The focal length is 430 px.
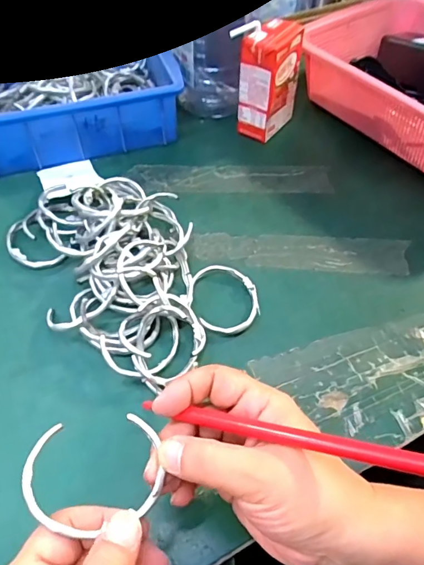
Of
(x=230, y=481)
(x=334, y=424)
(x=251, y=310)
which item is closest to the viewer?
(x=230, y=481)

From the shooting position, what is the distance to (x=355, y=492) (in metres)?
0.215

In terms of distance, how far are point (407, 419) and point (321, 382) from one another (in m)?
0.065

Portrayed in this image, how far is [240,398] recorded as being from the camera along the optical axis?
0.240 metres

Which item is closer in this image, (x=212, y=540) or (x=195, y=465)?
(x=195, y=465)

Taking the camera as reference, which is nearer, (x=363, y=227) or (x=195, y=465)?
(x=195, y=465)

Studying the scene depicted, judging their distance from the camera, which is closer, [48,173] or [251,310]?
[251,310]

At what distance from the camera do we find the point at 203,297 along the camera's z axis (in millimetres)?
376

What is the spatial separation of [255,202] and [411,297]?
0.177m

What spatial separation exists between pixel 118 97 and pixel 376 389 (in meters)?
0.371

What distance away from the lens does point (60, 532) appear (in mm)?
199

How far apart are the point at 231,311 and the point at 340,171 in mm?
222

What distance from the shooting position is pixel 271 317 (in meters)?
0.366

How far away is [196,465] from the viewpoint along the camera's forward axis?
212mm

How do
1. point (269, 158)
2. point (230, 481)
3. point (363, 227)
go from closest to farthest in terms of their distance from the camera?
point (230, 481) < point (363, 227) < point (269, 158)

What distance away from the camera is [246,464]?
8.12 inches

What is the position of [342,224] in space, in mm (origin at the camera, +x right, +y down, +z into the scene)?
(131, -58, 433)

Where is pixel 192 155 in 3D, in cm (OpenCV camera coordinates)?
(-2.2, -14.8, 50.3)

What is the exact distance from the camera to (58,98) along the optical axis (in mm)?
461

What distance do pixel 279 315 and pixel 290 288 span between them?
0.030 m

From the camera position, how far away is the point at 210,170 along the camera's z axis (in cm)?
47.9

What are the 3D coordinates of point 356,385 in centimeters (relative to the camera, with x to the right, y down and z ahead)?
(11.0, 7.8, 32.8)

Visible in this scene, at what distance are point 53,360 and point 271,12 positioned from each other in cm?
57.0
